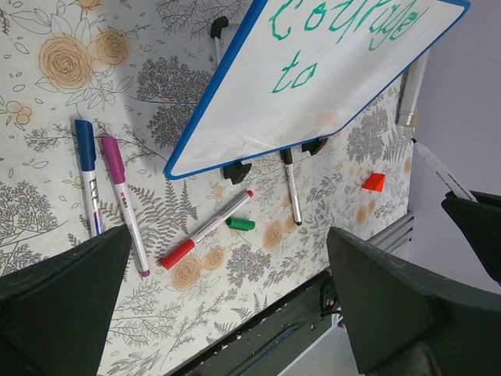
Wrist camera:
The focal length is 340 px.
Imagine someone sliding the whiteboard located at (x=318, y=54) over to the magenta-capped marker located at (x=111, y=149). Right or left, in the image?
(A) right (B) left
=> B
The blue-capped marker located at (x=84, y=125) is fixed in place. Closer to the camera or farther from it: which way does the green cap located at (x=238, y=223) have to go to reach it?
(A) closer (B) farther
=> A
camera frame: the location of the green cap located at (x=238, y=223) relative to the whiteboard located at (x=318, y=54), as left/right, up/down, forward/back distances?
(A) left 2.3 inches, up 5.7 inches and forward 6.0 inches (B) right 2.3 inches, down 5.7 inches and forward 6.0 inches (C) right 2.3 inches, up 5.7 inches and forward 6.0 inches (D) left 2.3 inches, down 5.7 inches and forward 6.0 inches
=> D
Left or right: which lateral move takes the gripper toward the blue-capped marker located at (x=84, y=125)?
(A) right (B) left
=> B
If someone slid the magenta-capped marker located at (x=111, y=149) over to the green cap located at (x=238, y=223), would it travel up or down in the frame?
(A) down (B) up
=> A
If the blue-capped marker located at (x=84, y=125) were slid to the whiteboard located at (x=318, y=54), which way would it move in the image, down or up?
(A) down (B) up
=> B
